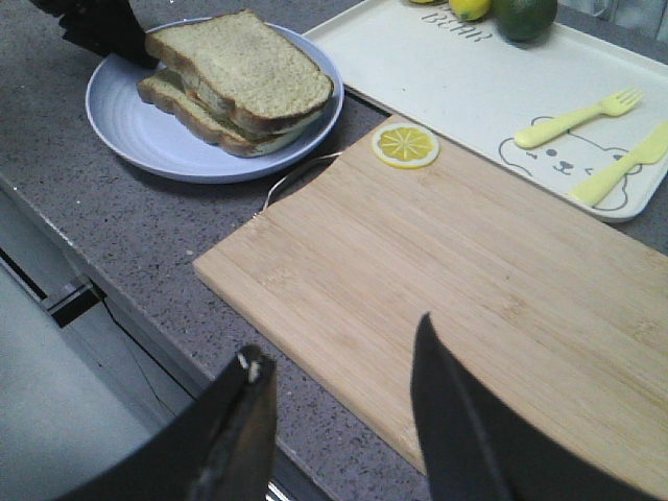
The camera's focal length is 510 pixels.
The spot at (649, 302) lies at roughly 13.8in from the camera.
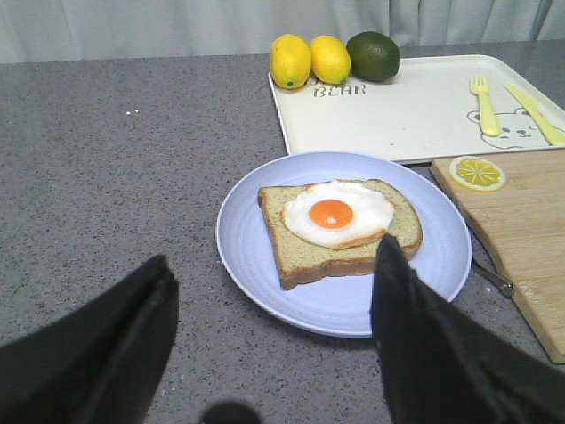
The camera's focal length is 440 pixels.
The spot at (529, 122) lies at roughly 22.7in from the camera.
